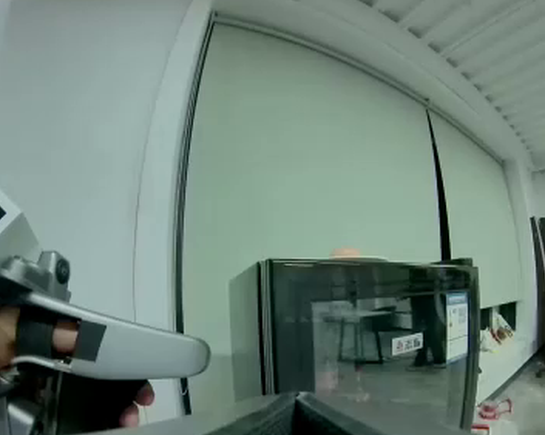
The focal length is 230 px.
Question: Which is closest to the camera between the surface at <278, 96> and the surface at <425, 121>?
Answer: surface at <278, 96>

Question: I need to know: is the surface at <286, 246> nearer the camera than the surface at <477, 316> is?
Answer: no

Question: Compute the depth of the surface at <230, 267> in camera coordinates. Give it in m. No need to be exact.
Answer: 0.90

